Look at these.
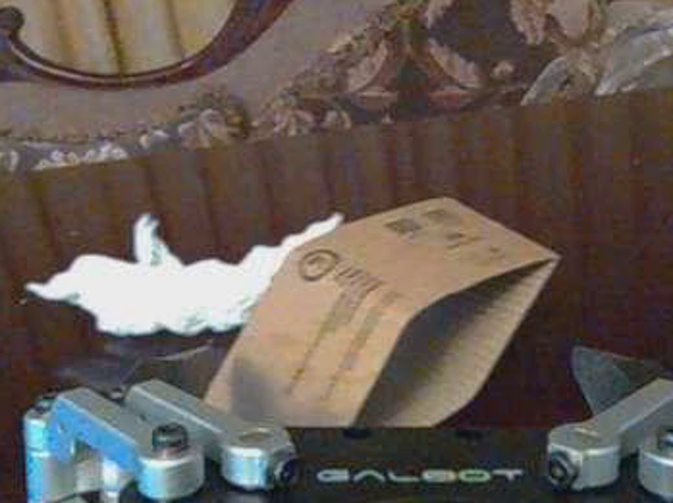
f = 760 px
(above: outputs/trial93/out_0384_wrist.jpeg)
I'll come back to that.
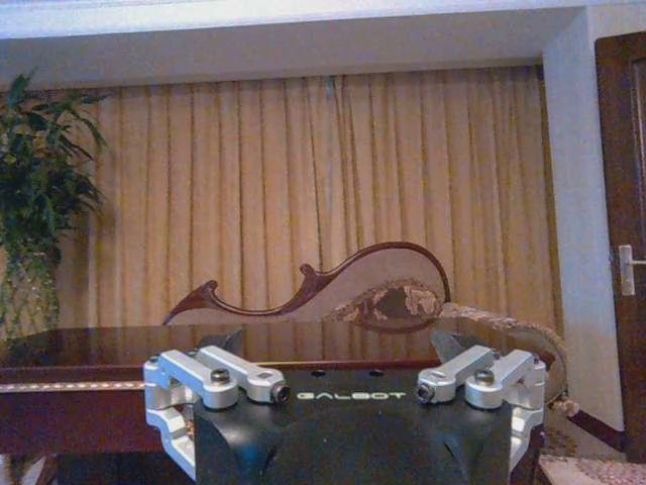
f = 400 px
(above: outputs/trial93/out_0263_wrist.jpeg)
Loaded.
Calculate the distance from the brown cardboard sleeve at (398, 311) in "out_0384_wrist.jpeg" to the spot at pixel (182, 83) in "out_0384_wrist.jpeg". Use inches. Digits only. 61.6
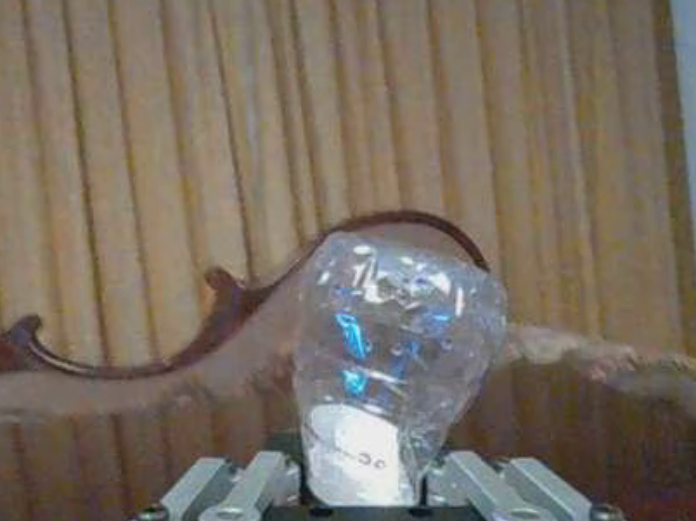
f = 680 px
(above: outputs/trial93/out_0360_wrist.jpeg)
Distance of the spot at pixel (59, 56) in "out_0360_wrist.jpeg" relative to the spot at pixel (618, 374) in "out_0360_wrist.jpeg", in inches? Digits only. 85.5
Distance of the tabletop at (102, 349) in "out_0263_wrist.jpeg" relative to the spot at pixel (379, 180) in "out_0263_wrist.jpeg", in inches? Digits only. 90.9
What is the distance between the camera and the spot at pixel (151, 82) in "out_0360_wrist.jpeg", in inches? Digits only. 96.6
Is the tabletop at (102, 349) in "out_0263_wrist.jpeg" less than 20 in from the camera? No.
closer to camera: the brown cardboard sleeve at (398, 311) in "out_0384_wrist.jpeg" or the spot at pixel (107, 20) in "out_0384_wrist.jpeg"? brown cardboard sleeve at (398, 311) in "out_0384_wrist.jpeg"
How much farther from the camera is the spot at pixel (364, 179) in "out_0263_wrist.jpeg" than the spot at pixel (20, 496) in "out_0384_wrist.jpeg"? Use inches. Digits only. 102.9
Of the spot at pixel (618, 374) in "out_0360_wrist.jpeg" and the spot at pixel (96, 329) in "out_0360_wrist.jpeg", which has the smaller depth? spot at pixel (618, 374) in "out_0360_wrist.jpeg"
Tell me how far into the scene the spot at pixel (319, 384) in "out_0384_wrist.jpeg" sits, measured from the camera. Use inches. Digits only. 8.3
